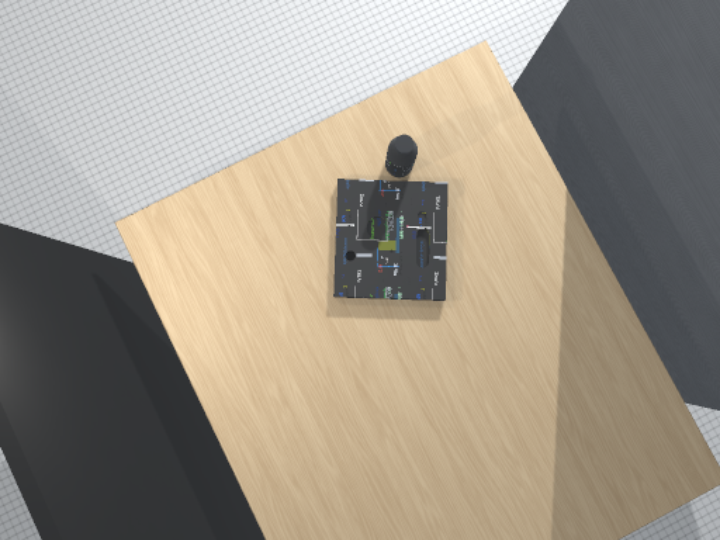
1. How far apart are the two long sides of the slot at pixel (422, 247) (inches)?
0.9 inches
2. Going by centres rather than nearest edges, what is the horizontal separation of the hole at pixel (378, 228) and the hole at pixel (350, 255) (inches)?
2.6 inches
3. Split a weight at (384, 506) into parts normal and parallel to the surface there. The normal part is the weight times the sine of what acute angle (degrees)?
90°
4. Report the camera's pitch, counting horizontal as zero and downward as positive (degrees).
85°
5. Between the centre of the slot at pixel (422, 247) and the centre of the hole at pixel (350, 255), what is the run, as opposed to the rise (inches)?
4.9 inches
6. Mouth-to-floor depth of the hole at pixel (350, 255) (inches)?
0.6 inches
